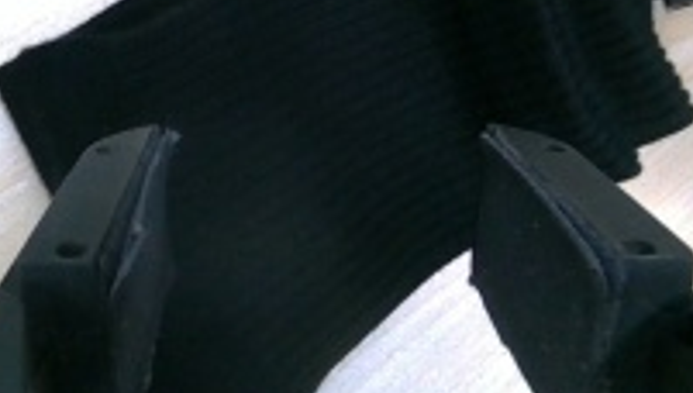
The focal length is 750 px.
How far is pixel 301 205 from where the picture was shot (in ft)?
0.499

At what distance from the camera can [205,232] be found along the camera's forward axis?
13.6cm

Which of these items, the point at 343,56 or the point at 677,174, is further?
the point at 677,174

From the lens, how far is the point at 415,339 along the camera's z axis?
183 mm

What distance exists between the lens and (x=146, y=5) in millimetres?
148

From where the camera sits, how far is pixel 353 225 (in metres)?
0.156

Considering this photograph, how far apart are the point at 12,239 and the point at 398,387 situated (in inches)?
3.70

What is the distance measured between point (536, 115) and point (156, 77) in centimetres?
7.6

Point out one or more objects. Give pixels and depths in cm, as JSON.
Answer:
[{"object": "sock", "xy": [349, 191], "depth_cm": 15.5}]

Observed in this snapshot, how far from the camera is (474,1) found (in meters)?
0.153

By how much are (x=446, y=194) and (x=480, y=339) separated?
1.84 inches

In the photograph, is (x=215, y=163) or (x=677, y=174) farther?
(x=677, y=174)

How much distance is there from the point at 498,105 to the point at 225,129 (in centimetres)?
5.8

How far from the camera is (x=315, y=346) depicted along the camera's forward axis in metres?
0.153

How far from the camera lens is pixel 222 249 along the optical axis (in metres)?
0.138

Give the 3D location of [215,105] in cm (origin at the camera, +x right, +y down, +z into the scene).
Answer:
(-2.5, -1.7, 14.0)

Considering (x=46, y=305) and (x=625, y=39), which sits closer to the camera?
(x=46, y=305)

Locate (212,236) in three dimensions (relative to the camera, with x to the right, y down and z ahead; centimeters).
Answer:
(-2.5, 0.7, 13.7)
